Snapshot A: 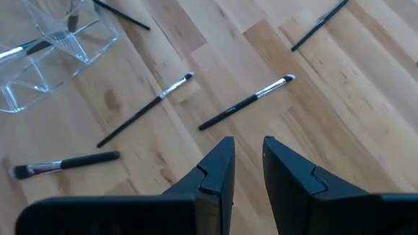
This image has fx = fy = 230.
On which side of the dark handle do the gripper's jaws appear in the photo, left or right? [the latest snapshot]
Right.
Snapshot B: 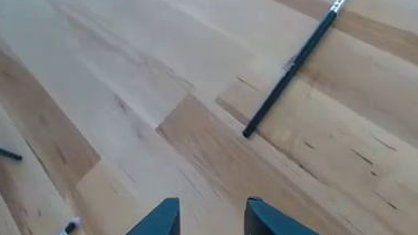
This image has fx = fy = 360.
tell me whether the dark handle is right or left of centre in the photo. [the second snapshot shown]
Right.
